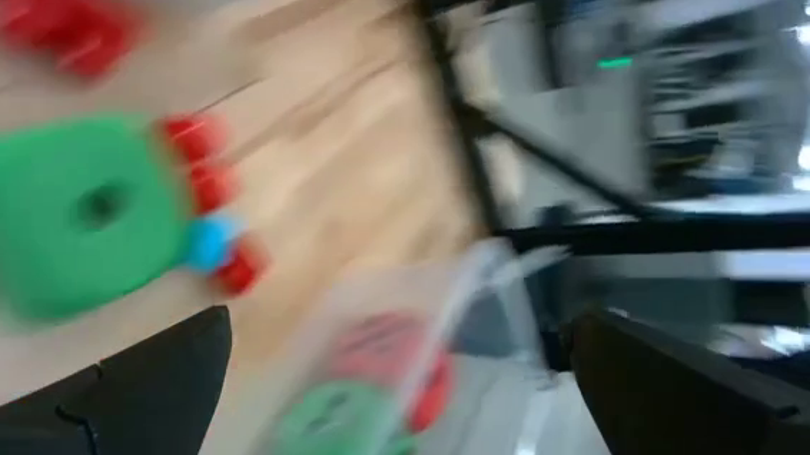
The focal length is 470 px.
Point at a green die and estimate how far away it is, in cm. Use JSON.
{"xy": [60, 199], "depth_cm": 18.3}
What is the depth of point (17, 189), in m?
0.17
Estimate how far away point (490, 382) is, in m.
0.46
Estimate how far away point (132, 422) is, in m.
0.07
